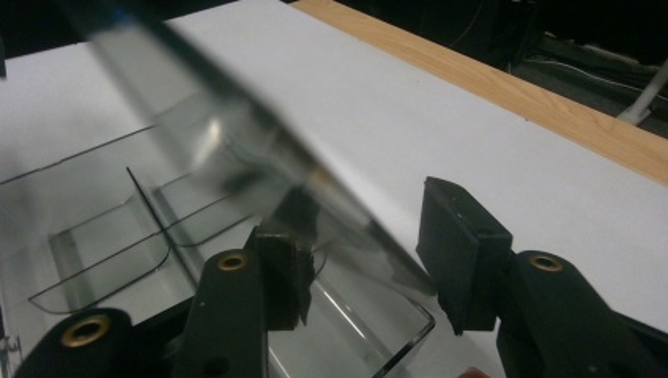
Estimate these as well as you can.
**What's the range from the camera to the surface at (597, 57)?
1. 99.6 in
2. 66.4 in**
2

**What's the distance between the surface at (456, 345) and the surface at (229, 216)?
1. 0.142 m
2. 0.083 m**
1

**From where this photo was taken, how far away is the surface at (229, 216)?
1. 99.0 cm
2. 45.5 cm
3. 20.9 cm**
3

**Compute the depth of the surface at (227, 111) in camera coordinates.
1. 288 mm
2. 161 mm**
1

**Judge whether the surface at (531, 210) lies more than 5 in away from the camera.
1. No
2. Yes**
2

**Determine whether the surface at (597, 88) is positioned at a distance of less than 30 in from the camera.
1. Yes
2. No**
2

